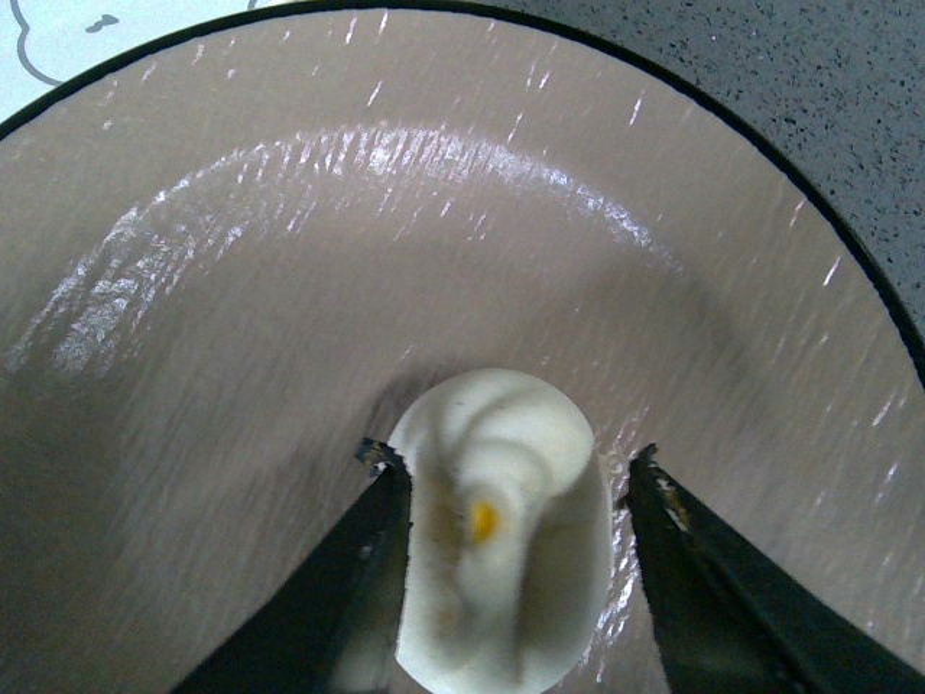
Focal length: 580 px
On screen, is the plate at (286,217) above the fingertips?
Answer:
yes
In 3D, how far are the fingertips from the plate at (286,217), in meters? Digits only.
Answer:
0.083
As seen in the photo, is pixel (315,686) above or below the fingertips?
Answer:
below
